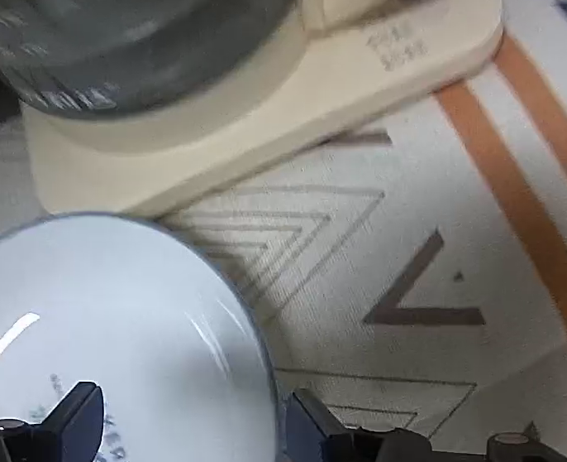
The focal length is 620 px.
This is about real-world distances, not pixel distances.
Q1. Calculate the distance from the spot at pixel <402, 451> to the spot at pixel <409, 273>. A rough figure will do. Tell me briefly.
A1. Straight line: 14 centimetres.

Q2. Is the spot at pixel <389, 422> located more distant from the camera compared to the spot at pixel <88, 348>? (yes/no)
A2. No

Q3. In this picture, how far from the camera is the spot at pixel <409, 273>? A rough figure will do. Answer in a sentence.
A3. It's about 23 centimetres away.

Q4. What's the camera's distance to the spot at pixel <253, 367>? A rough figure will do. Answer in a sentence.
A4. The depth is 20 centimetres.

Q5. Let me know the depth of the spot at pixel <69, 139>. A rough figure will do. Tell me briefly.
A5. Close to 25 centimetres.

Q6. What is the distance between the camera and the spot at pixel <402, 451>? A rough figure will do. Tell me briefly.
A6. Roughly 9 centimetres from the viewpoint.

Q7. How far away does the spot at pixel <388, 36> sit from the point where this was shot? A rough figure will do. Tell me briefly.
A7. 24 centimetres from the camera.

